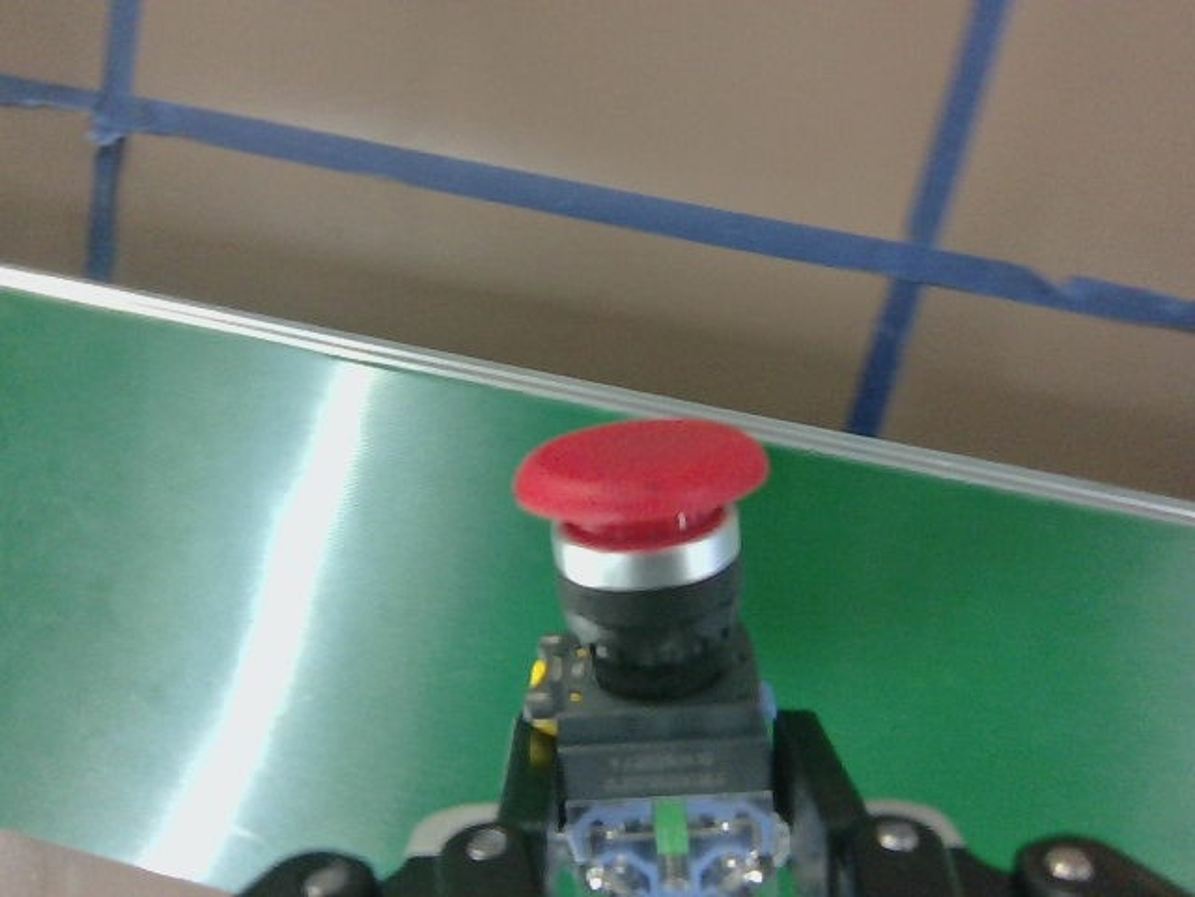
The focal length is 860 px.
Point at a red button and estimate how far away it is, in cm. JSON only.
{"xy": [637, 484], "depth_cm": 13.1}
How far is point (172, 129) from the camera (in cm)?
25.5
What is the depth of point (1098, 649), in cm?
18.1
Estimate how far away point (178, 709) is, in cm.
21.3
